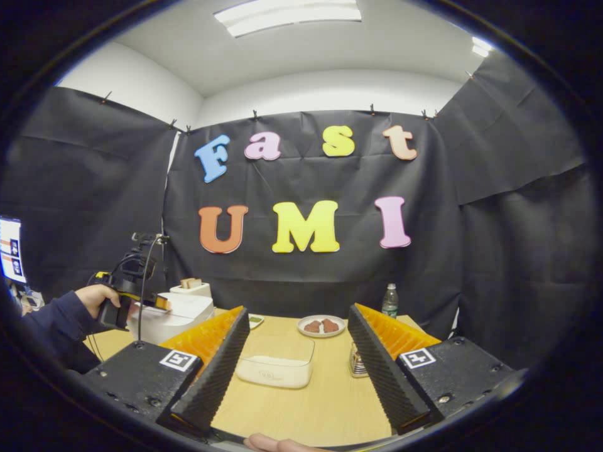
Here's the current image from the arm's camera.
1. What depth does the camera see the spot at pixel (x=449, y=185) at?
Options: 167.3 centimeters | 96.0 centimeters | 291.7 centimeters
96.0 centimeters
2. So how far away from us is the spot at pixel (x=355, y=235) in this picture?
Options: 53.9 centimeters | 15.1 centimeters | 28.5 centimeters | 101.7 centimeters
101.7 centimeters
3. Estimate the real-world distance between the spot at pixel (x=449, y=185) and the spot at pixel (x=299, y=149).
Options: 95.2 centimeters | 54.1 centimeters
95.2 centimeters
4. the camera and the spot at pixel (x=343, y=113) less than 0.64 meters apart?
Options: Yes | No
No
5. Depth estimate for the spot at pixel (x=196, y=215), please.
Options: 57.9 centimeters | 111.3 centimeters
111.3 centimeters
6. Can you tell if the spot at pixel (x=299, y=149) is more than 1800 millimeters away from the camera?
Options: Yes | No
No
